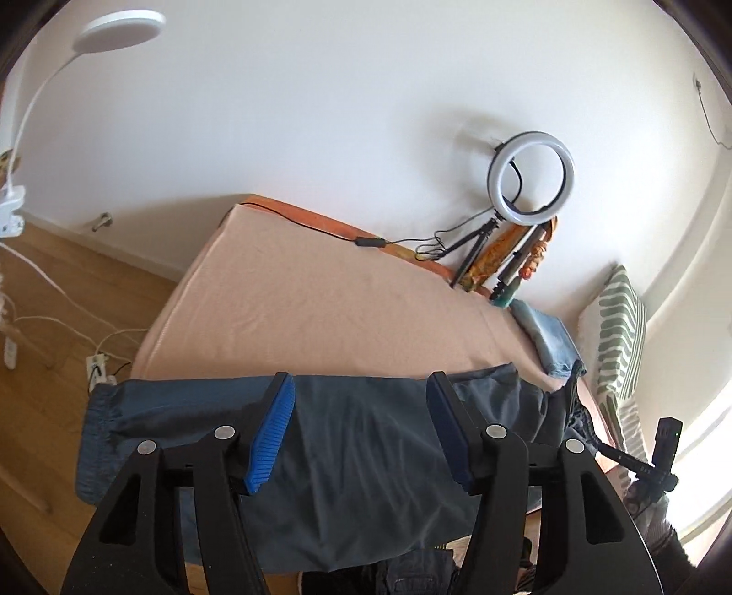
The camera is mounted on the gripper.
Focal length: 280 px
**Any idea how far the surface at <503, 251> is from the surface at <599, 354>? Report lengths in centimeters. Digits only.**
64.1

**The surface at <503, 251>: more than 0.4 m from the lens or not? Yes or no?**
yes

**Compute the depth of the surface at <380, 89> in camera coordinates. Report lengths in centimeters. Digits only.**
46.8

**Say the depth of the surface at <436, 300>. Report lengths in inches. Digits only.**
23.5

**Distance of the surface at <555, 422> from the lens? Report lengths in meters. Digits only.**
0.406

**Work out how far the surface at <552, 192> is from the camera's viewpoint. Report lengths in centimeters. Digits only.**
61.7

